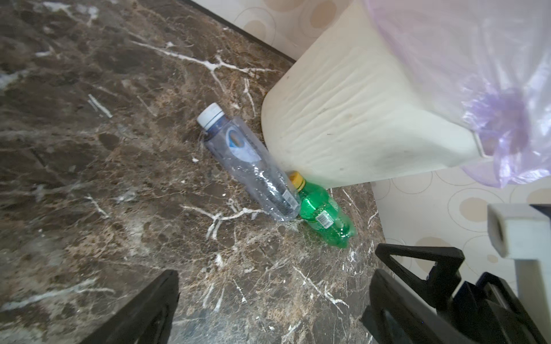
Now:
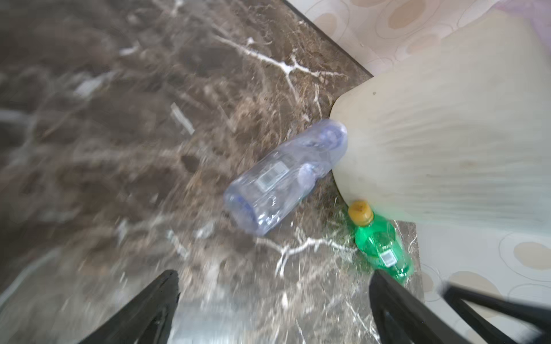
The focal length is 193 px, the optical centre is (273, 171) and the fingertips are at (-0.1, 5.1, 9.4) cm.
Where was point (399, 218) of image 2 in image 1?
[329, 182]
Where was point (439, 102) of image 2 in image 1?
[322, 73]
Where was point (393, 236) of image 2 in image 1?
[326, 200]
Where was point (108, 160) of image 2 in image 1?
[23, 137]
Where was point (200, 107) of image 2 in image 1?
[118, 97]
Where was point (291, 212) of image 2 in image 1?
[222, 184]
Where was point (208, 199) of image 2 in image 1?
[128, 171]
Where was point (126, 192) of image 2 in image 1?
[43, 163]
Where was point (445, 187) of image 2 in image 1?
[340, 141]
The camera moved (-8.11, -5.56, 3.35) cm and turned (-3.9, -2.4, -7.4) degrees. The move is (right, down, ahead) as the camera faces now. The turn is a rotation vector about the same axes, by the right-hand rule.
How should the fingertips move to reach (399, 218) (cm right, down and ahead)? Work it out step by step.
Same point in image 1: (329, 182)
Lens distortion: small
With the camera's turn undone = (329, 182) rotated by (3.9, 2.4, 7.4) degrees = (337, 177)
Disparity in x = 337 - 399 = -62 px
Pixels from centre = 337 - 273 = 64 px
Depth = (focal length · move right - pixels from centre · move ahead) / disparity = (193 · (-8.11) - 64 · 3.35) / (-62) = (-1565.23 - 214.4) / (-62) = -1779.63 / (-62) = 28.7 cm
Right of the camera ≈ 18.9 cm
Down from the camera ≈ 6.5 cm
From the fingertips = (right, down, depth) - fingertips = (18.9, 6.5, 28.7) - (-0.1, 5.1, 9.4) = (19.0, 1.4, 19.3) cm
If I closed now, would that point be between the fingertips? no
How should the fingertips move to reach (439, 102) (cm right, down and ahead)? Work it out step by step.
Same point in image 1: (322, 73)
Lens distortion: small
With the camera's turn undone = (322, 73) rotated by (3.9, 2.4, 7.4) degrees = (346, 63)
Disparity in x = 346 - 439 = -93 px
Pixels from centre = 346 - 273 = 73 px
Depth = (focal length · move right - pixels from centre · move ahead) / disparity = (193 · (-8.11) - 73 · 3.35) / (-93) = (-1565.23 - 244.55) / (-93) = -1809.78 / (-93) = 19.5 cm
Right of the camera ≈ 16.9 cm
Down from the camera ≈ -6.6 cm
From the fingertips = (right, down, depth) - fingertips = (16.9, -6.6, 19.5) - (-0.1, 5.1, 9.4) = (17.0, -11.7, 10.1) cm
If I closed now, would that point be between the fingertips? no
